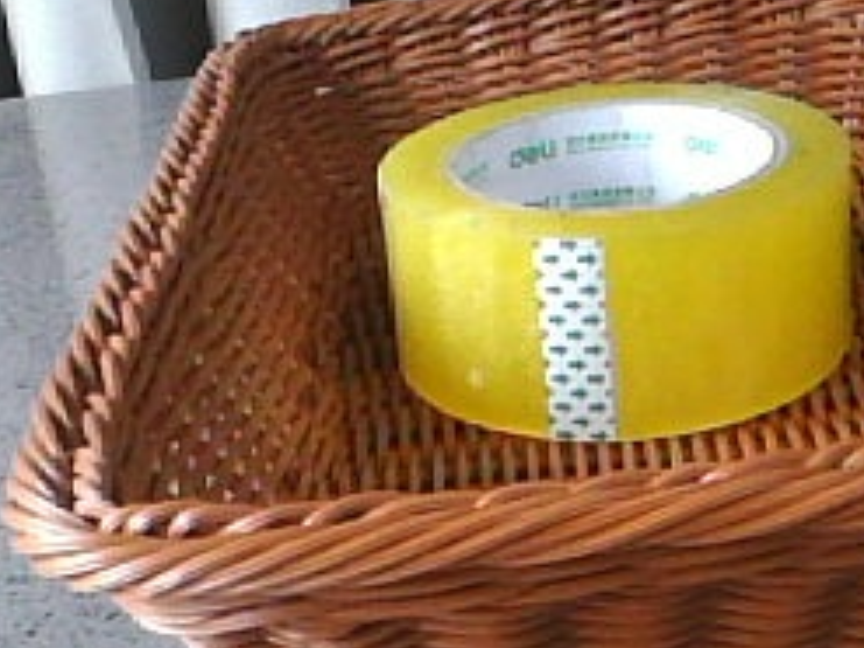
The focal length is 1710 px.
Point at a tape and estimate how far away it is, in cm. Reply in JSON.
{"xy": [617, 257], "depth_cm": 36.2}
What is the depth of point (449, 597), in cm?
25.1
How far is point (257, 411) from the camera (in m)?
0.368
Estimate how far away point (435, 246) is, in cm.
38.3
